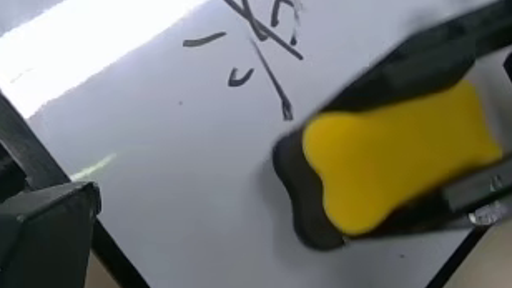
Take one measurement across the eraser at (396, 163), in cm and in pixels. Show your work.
Real span ≈ 6.0 cm
Opposite edges: (286, 189), (495, 140)
Span in the image = sqrt((495 - 286)^2 + (189 - 140)^2) = 215 px
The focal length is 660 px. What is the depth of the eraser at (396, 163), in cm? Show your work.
Depth = focal length * real span / span in the image = 660 * 6.0 / 215 = 18.4 cm
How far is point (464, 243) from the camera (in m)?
0.208
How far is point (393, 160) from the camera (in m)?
0.168
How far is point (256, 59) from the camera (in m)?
0.183
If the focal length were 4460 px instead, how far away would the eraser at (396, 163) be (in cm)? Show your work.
Depth = focal length * real span / span in the image = 4460 * 6.0 / 215 = 124.5 cm
